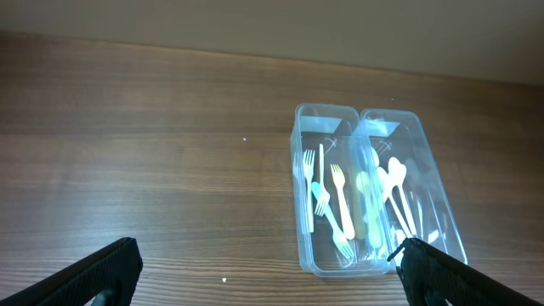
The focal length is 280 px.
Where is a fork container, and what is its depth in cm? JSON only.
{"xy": [386, 130], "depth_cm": 63.0}
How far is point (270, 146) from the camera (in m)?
0.60
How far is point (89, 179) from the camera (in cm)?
51.0
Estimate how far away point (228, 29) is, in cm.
64.5
